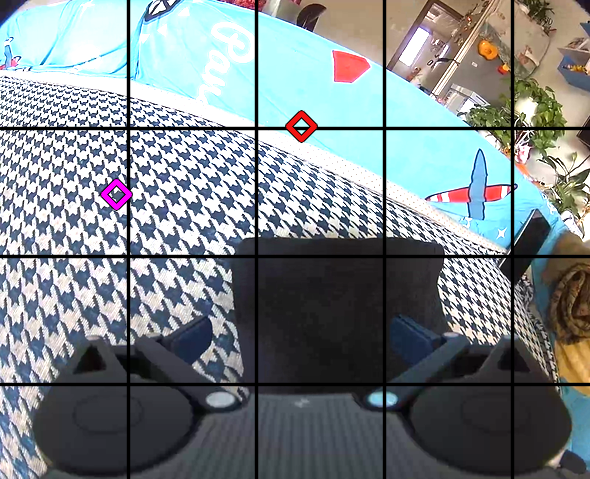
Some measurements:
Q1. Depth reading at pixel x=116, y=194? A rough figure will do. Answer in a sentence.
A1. Pixel x=116, y=194 is at a depth of 22 centimetres.

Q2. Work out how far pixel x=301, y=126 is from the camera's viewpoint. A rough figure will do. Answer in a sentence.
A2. In this image, the depth of pixel x=301, y=126 is roughly 38 centimetres.

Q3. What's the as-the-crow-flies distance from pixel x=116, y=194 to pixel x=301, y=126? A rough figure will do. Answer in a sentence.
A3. The actual distance between pixel x=116, y=194 and pixel x=301, y=126 is close to 28 centimetres.

